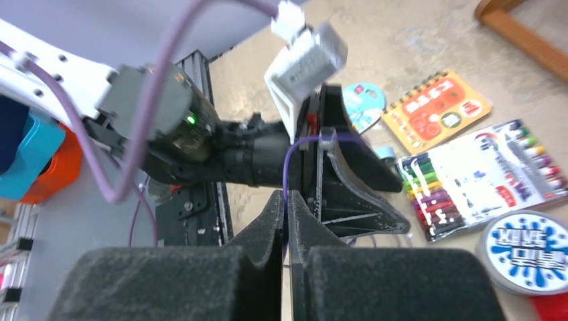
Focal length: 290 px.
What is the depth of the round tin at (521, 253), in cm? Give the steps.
True span: about 6.5 cm
Edge pixels: (521, 210), (521, 294)
Apparent span = 294 - 210 = 84 px
Distance = focal length * true span / apparent span = 290 * 6.5 / 84 = 22.4 cm
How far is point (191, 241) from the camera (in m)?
0.461
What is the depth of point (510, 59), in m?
0.353
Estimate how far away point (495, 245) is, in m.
0.234
